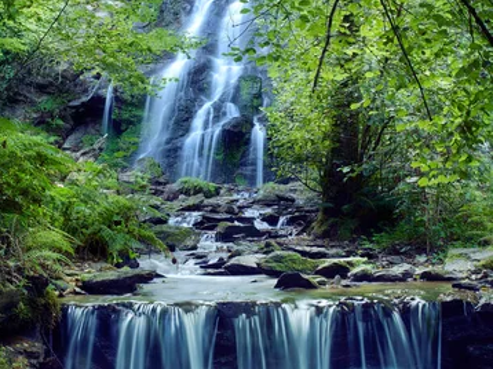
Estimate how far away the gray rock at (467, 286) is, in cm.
824.2
